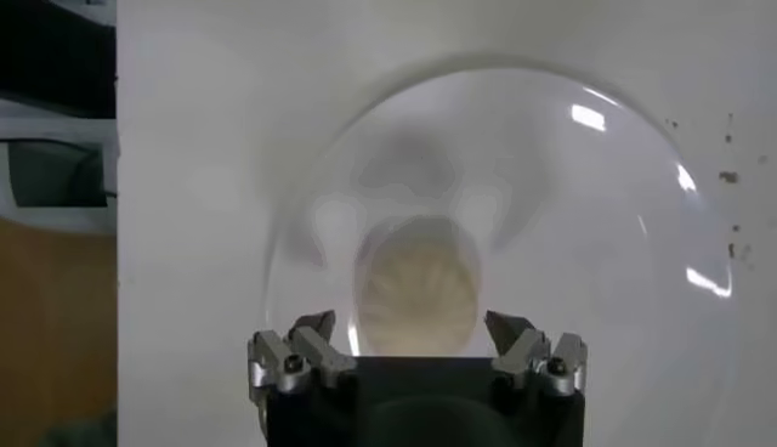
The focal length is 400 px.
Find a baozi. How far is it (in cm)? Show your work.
Pixel: (419, 286)
Endpoints: (361, 298), (476, 298)
Apparent size = 476 − 361 = 115 px
Real size ≈ 7.9 cm
Depth = focal length × real size / apparent size = 400 × 7.9 / 115 = 27.5 cm
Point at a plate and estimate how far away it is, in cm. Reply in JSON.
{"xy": [584, 218], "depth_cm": 28.0}
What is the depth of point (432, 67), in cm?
27.5
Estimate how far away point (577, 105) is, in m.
0.27
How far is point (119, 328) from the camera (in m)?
0.26
